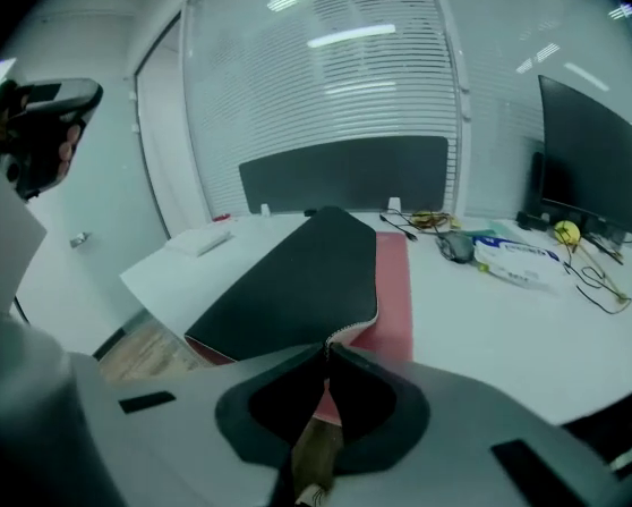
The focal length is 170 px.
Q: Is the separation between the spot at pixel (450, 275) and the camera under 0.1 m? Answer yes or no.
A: no
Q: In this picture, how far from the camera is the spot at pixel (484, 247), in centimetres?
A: about 22.3 cm
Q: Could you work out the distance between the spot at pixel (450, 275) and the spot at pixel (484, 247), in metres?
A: about 0.092 m
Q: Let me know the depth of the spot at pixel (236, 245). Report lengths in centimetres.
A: about 48.3 cm
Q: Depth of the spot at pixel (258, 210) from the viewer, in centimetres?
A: about 75.4 cm
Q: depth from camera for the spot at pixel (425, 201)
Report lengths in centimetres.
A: about 47.3 cm
